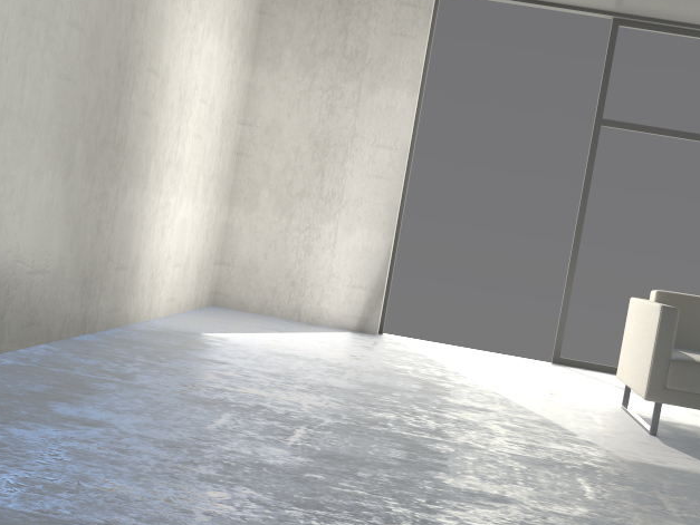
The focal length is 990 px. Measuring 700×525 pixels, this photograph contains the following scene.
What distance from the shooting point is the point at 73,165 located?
4.20 meters

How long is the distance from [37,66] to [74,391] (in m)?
1.24

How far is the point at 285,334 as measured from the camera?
19.8 ft

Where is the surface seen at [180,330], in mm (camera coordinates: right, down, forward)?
(-920, 371, 5406)

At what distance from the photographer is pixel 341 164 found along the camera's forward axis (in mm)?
6962

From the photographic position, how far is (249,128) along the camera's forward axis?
703cm

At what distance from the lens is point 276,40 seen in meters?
7.00

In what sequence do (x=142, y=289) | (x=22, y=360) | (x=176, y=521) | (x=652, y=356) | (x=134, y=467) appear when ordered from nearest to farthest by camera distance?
(x=176, y=521)
(x=134, y=467)
(x=22, y=360)
(x=652, y=356)
(x=142, y=289)

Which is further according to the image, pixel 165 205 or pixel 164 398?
pixel 165 205

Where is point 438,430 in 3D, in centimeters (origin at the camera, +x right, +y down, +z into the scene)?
(33, 63, 370)

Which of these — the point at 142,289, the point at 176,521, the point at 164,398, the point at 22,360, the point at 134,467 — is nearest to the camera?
the point at 176,521

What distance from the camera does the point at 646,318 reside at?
4.70 metres

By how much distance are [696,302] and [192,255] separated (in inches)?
121

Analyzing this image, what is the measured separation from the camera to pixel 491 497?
281 cm

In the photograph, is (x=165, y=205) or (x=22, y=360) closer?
(x=22, y=360)

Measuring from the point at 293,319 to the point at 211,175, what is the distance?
122 centimetres

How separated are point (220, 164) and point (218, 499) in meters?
4.49

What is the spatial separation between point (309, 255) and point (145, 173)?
2040mm

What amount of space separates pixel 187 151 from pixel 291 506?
373 centimetres

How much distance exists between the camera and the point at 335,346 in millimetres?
5873

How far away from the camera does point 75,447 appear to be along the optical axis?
2625 mm

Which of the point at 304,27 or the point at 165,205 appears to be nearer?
the point at 165,205

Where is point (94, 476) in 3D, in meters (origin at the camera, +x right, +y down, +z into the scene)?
(-0.61, 0.51, 2.39)
